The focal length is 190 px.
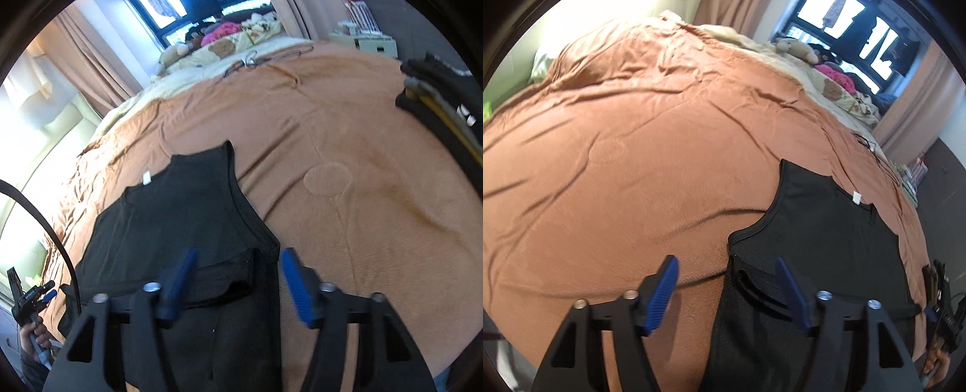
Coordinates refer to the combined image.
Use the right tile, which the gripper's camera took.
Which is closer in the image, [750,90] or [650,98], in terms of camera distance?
[650,98]

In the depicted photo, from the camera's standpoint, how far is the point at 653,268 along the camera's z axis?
0.149 m

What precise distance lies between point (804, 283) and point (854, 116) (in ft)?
5.957

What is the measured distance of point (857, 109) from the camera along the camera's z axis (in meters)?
1.164

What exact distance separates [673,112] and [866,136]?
1.327 metres

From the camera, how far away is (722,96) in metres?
0.418

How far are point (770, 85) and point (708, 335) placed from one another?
0.786 metres

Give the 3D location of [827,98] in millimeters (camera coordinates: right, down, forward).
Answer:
(876, -942, 1206)

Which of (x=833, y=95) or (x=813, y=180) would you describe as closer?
(x=813, y=180)

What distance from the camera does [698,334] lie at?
128mm

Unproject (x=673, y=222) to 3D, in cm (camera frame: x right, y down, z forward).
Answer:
(-5.3, 1.5, 18.2)

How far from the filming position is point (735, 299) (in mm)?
152

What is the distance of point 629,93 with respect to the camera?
30.4 centimetres

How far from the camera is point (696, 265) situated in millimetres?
165

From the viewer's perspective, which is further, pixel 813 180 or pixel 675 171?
pixel 813 180

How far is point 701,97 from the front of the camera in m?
0.379

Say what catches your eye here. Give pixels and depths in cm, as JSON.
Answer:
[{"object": "brown bedspread", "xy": [634, 151], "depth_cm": 21.9}, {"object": "patterned pillow", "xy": [833, 87], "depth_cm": 112.1}]

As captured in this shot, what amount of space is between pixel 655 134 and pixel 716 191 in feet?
0.445
